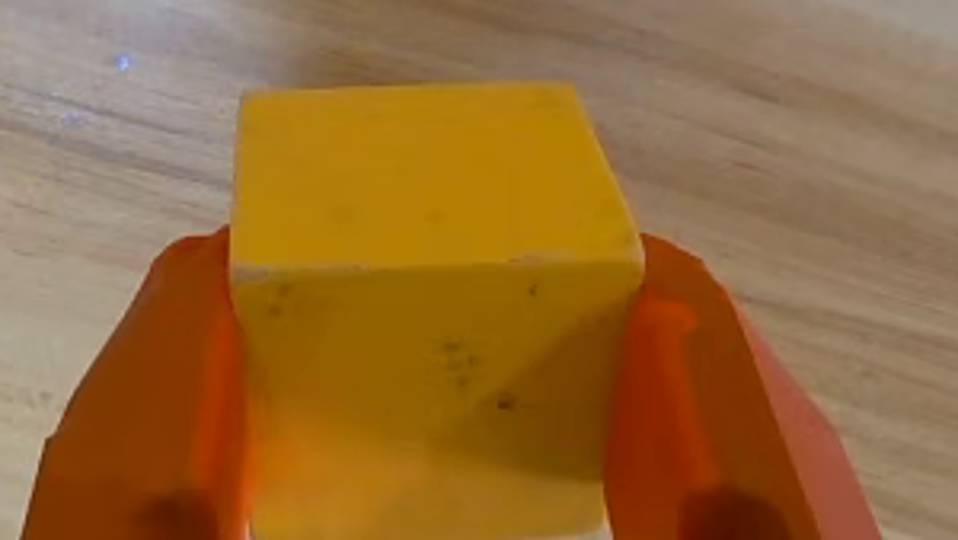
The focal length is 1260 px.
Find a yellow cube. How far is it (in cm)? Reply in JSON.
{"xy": [429, 238], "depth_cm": 12.6}
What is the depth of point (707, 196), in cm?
21.3
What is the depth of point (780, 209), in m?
0.215
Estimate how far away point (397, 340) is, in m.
0.128
